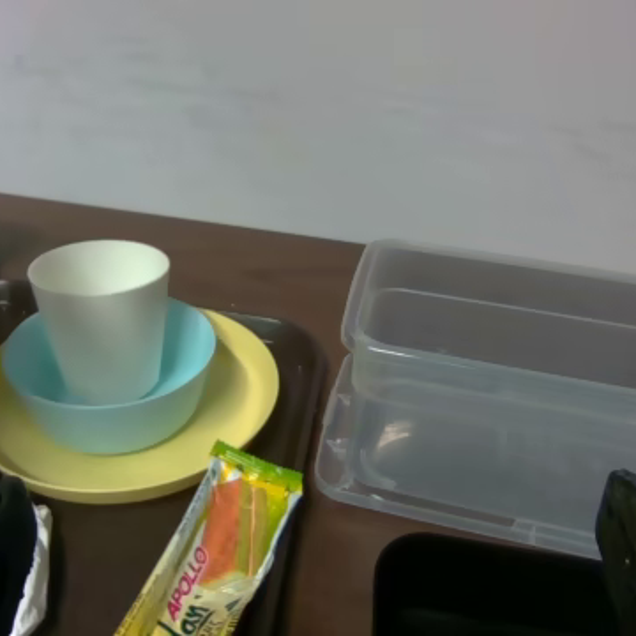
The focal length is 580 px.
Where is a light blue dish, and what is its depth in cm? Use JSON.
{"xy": [126, 426], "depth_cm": 29.9}
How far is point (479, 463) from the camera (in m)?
0.290
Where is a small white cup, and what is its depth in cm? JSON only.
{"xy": [99, 280], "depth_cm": 33.9}
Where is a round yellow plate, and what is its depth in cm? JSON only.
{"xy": [68, 476], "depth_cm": 30.2}
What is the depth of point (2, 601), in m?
0.090
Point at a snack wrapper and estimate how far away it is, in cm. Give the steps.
Position in the image: (212, 566)
Edges: (173, 536), (260, 582)
Span in the image = sqrt((260 - 173)^2 + (582 - 536)^2) = 98 px
Physical span ≈ 4.4 cm
Depth = focal length * physical span / span in the image = 580 * 4.4 / 98 = 26.0 cm
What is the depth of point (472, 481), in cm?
29.7
